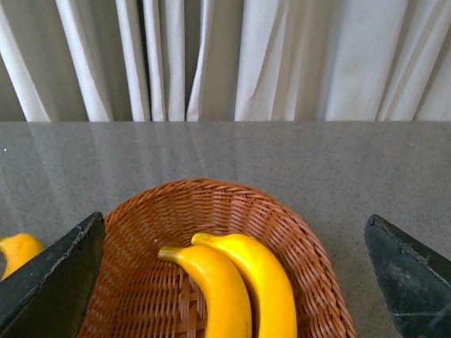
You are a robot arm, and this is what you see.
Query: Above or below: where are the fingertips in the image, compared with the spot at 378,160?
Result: below
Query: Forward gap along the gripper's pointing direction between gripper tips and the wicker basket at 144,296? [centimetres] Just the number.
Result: 12.7
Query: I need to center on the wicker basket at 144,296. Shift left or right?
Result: left
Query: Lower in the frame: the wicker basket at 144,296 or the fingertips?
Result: the wicker basket at 144,296
